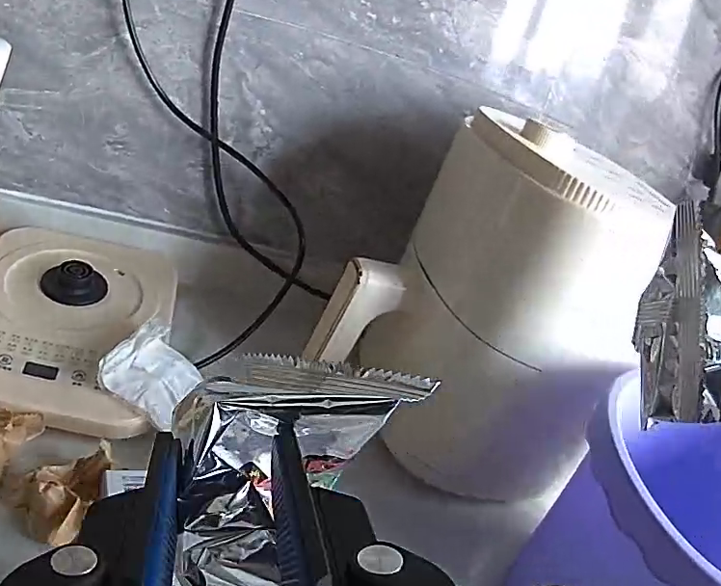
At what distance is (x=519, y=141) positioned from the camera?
0.370 meters

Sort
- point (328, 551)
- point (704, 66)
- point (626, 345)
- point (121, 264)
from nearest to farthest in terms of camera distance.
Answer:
point (328, 551)
point (626, 345)
point (121, 264)
point (704, 66)

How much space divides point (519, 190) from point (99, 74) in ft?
1.153

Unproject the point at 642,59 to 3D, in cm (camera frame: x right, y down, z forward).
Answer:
(30.1, -23.1, 52.8)

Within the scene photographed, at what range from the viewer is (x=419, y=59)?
0.497m

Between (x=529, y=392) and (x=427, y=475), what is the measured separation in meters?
0.106

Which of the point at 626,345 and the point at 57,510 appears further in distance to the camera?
the point at 626,345

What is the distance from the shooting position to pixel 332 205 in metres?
0.557

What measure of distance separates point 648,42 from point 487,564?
19.77 inches

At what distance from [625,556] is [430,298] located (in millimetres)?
224

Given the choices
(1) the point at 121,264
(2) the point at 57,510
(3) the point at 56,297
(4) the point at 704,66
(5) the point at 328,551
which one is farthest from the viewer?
(4) the point at 704,66

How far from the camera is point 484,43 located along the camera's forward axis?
1.636ft

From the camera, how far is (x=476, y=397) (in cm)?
39.8

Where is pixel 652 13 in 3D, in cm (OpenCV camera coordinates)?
(31.1, -27.4, 50.3)

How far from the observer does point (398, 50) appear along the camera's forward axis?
1.604ft

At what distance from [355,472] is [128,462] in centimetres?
16.8

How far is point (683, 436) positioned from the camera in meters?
0.386

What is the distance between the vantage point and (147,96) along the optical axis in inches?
18.42

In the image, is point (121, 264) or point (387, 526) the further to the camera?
point (121, 264)

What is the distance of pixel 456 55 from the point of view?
0.500 metres

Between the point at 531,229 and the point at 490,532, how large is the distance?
0.233 metres

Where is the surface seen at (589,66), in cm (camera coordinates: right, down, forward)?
(23.4, -21.5, 52.5)
